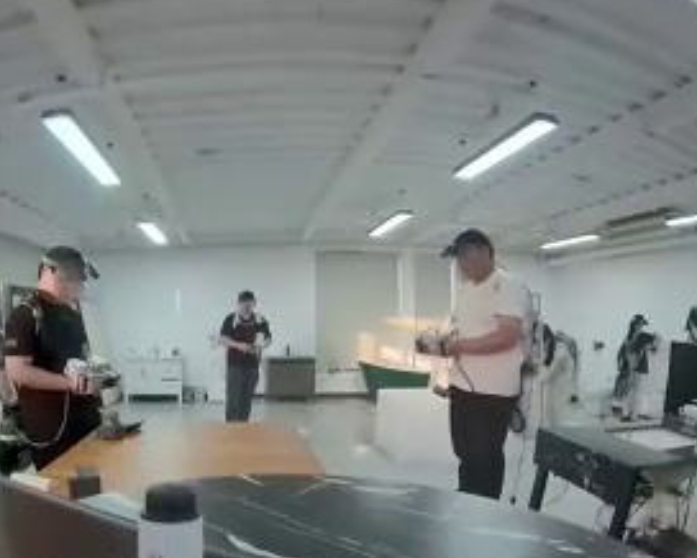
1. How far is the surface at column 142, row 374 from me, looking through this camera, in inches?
Approx. 170.9 in.
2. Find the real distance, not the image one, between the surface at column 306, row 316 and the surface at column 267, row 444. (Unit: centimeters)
Approx. 379.2 cm.
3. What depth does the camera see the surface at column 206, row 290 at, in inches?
Approx. 196.5 in.
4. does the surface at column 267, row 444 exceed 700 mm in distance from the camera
Yes.
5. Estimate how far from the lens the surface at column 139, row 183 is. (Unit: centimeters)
Approx. 358.0 cm.
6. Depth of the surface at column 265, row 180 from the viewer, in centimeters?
Approx. 443.6 cm.
